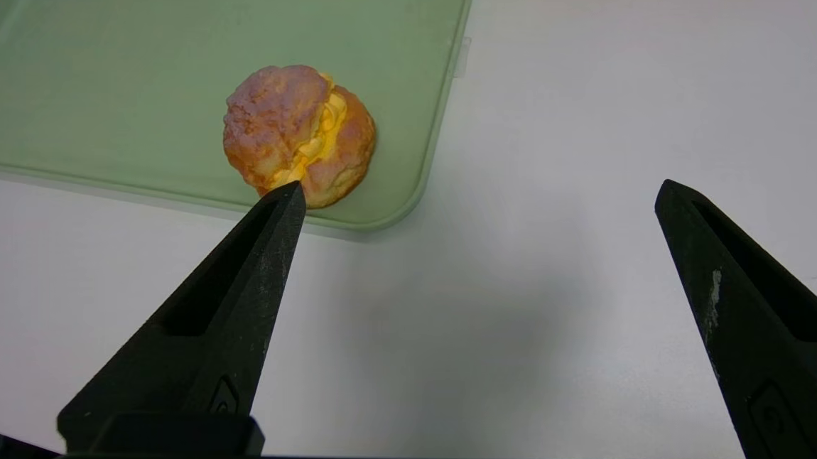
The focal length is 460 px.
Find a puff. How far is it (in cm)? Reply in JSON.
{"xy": [298, 135], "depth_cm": 22.1}
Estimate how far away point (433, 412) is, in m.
0.217
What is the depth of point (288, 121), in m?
0.219
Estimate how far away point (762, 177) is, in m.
0.230
